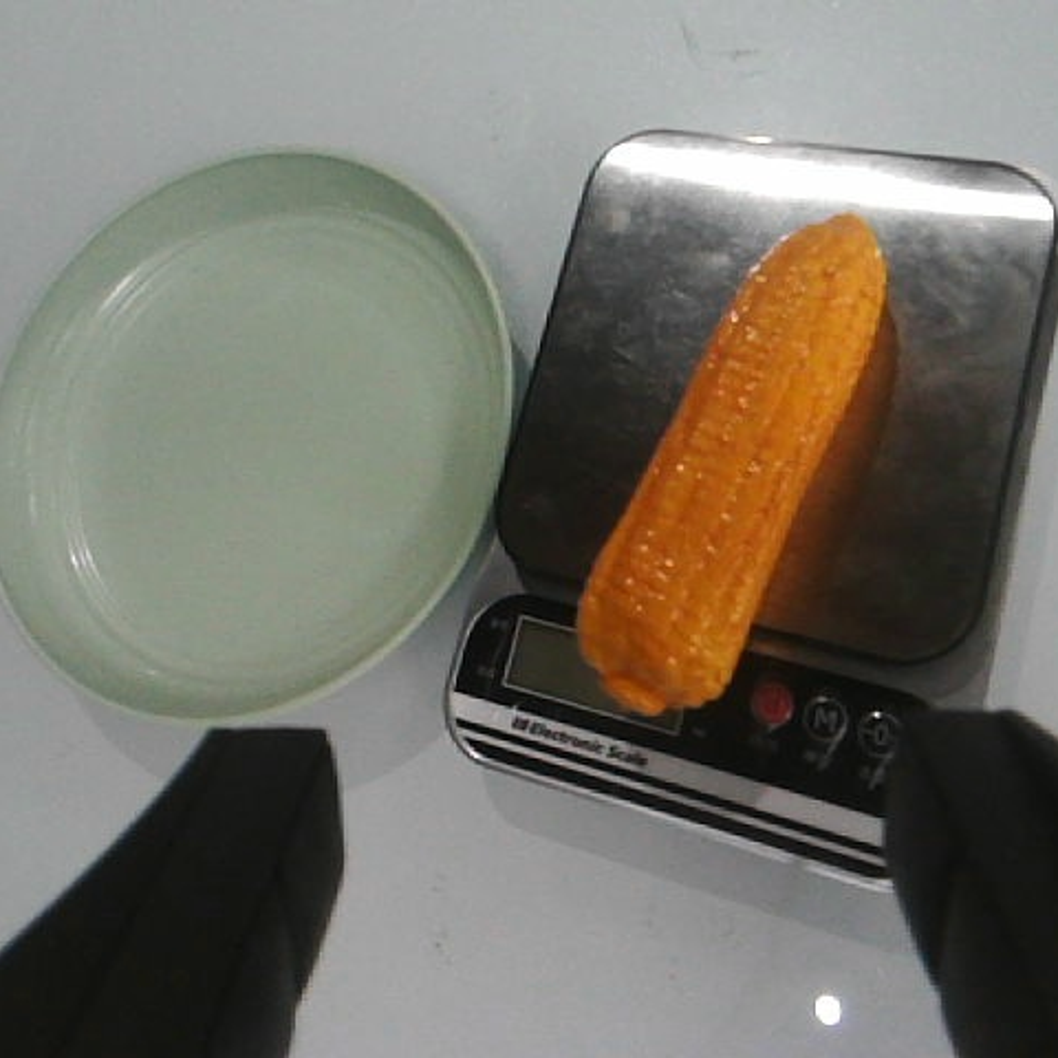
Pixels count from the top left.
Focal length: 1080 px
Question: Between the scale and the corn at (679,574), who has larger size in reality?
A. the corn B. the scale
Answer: B

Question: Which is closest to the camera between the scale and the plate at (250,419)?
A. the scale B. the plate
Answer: A

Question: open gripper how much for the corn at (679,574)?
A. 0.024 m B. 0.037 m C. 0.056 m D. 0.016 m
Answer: B

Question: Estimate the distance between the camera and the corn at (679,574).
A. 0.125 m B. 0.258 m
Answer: B

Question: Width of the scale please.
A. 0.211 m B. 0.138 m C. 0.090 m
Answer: B

